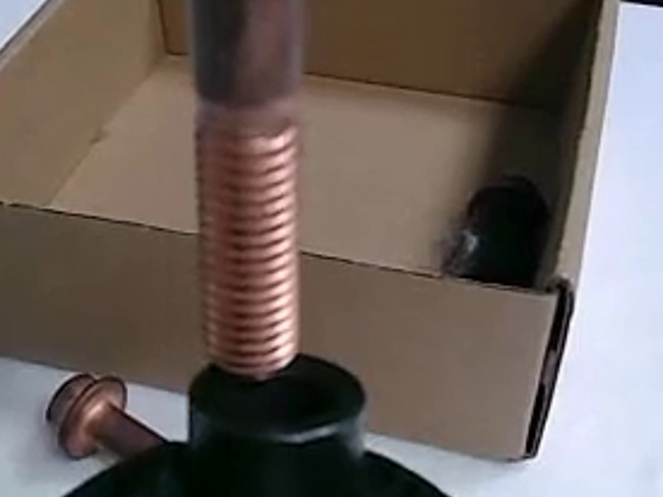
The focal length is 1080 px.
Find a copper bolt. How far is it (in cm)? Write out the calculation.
Pixel: (87, 416)
Opposite edges: (62, 449), (126, 403)
Apparent size = √((126 − 62)² + (449 − 403)²) = 79 px
True size ≈ 1.8 cm
Distance = focal length × true size ÷ apparent size = 1080 × 1.8 ÷ 79 = 24.6 cm
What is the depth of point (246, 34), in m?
0.102
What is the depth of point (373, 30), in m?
0.358
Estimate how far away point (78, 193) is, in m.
0.318
